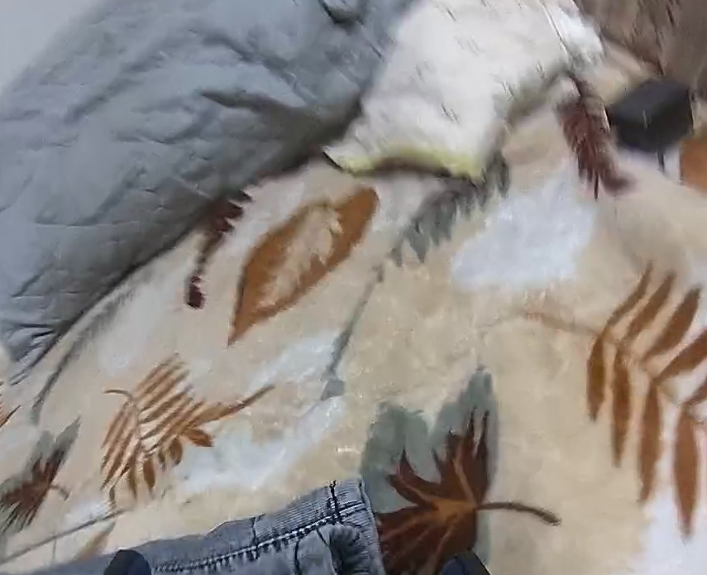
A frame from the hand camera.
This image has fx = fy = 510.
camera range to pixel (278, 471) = 271 mm
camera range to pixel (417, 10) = 416 mm
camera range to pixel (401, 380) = 273 mm
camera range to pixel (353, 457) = 253 mm
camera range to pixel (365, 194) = 439 mm
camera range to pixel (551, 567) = 175 mm
